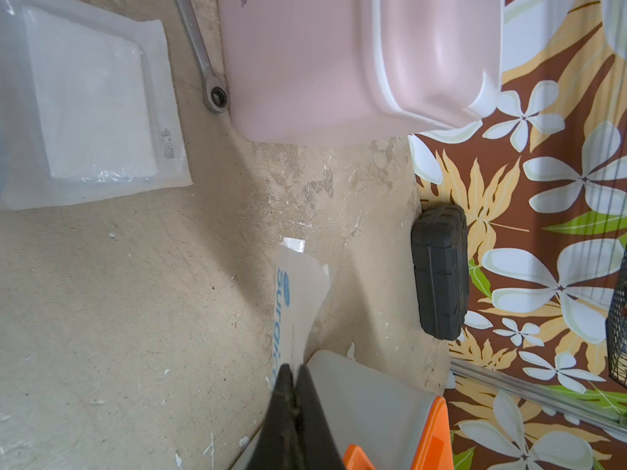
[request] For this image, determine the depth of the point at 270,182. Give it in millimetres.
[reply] ~243 mm
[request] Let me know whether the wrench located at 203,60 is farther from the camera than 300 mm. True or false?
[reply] false
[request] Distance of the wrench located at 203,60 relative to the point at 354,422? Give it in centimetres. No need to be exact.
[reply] ~29 cm
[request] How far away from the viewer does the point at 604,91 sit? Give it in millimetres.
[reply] ~372 mm
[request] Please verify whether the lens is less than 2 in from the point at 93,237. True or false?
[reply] false
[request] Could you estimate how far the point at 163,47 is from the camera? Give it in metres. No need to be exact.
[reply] ~0.16 m
